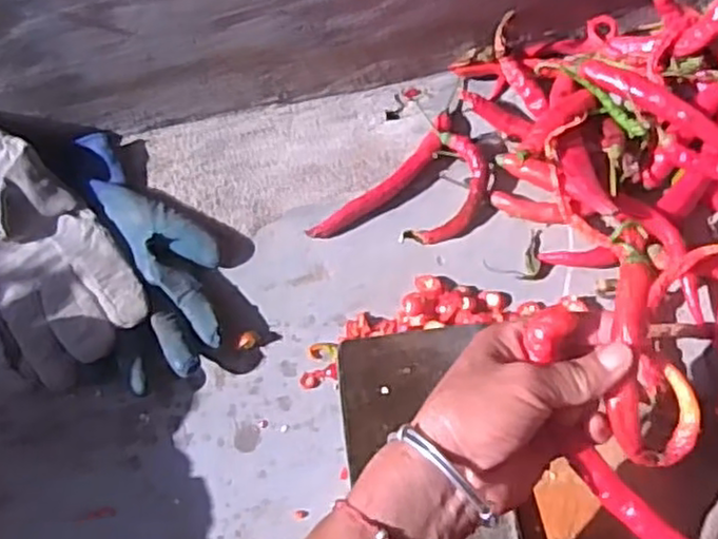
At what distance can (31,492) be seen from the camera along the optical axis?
51.3cm

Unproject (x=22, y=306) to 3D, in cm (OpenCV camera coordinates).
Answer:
(-25.4, 2.8, 55.0)

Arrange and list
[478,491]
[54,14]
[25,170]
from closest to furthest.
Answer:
[478,491]
[54,14]
[25,170]

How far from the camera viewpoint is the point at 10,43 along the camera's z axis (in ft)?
1.652

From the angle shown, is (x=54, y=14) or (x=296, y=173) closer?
(x=54, y=14)

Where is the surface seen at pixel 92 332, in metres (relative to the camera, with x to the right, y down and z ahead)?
(-0.194, 0.046, 0.532)

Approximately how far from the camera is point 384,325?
546mm

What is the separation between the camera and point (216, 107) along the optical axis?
614mm

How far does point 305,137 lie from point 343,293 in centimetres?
14.3

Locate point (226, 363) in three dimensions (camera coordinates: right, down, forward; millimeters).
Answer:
(-98, 69, 543)

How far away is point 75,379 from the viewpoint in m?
0.531

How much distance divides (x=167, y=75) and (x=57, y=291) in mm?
185

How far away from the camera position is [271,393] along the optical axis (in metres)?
0.536

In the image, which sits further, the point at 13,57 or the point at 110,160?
the point at 110,160

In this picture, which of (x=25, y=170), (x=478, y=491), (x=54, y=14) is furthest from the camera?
(x=25, y=170)

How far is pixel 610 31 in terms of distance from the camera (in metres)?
0.620

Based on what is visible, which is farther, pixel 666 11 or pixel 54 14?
pixel 666 11

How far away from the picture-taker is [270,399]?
21.04 inches

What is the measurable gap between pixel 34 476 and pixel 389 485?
308mm

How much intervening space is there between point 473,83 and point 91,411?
1.332 ft

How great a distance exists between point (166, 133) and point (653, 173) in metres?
0.392

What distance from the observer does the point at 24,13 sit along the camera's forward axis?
0.485m

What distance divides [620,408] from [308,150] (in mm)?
341
